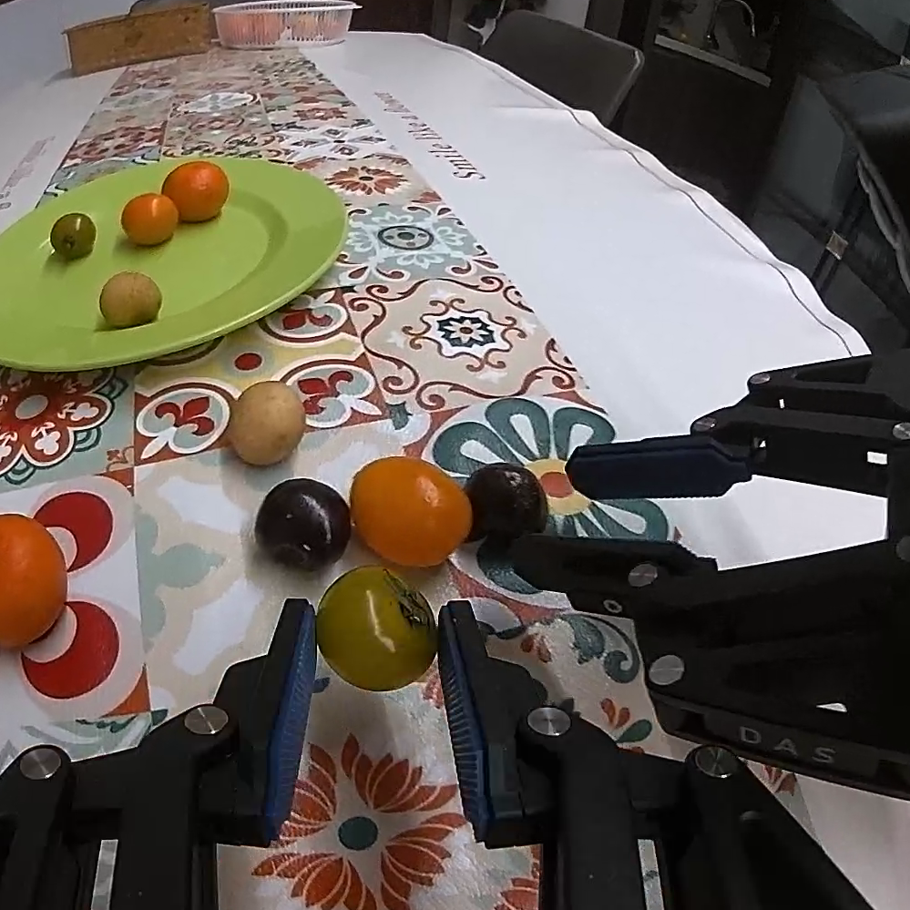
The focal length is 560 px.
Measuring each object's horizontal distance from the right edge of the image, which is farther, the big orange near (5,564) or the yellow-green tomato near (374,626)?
the big orange
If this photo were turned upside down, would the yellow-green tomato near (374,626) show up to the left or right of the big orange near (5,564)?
left
